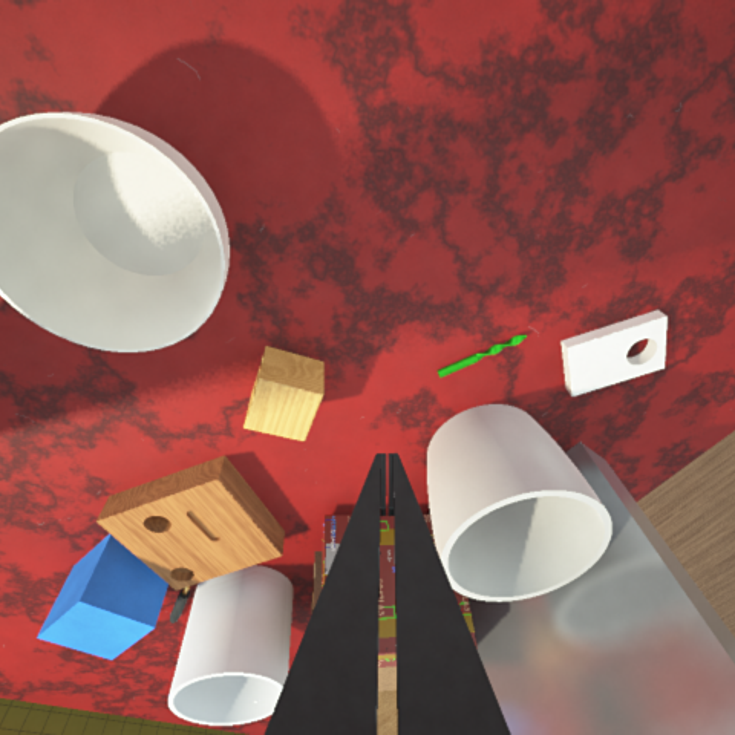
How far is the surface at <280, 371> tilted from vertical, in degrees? 0 deg
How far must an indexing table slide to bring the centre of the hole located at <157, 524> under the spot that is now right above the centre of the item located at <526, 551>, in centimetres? 22.6 centimeters
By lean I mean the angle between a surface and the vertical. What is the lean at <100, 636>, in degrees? 90 deg
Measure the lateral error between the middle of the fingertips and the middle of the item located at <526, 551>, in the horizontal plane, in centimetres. 13.2 centimeters
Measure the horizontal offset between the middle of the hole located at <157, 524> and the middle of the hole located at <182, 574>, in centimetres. 5.6 centimeters
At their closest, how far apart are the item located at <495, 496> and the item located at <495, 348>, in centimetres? 3.5 centimeters
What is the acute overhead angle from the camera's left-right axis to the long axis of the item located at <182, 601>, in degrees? 65 deg
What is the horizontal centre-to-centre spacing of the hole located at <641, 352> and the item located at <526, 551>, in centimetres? 12.1 centimeters
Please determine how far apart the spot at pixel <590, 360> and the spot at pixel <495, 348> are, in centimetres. 6.1 centimeters
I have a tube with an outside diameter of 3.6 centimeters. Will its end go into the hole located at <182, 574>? No
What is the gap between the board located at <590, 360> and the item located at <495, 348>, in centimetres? 2.5 centimeters
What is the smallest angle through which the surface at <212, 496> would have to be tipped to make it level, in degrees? 0 deg
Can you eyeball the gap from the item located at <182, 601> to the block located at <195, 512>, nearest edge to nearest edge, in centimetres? 1.5 centimeters
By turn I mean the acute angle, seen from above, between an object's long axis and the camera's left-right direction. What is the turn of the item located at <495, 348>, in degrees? 26 deg
